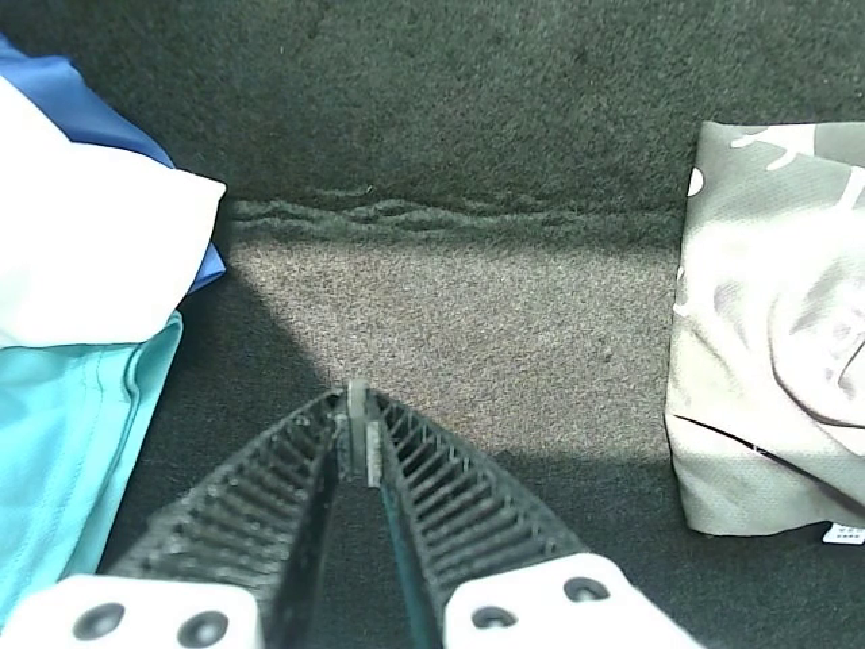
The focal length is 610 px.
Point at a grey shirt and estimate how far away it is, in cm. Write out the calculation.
Position in the image: (771, 340)
Opposite edges: (764, 126), (764, 536)
Span in pixels = 536 - 126 = 410 px
Real span ~ 15.9 cm
Depth = focal length * real span / span in pixels = 610 * 15.9 / 410 = 23.7 cm
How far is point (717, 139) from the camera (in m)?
0.221
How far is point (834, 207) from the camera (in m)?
0.221
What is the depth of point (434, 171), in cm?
22.5
